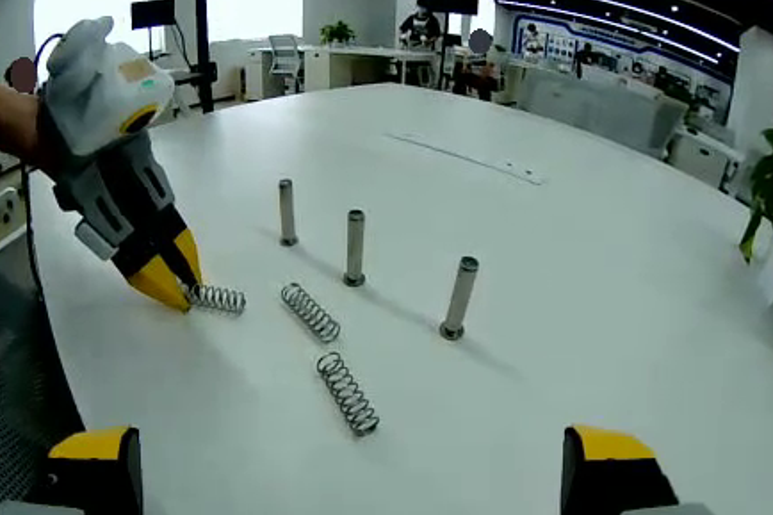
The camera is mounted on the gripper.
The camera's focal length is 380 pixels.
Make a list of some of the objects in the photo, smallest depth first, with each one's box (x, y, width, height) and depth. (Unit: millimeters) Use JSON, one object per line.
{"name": "metal pin", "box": [440, 257, 39, 83], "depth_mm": 241}
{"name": "metal pin", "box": [344, 208, 21, 79], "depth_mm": 285}
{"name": "metal pin", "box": [280, 178, 17, 68], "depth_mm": 327}
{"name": "gray office chair", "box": [269, 36, 34, 57], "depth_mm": 3907}
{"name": "green potted plant", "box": [321, 20, 35, 25], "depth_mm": 3939}

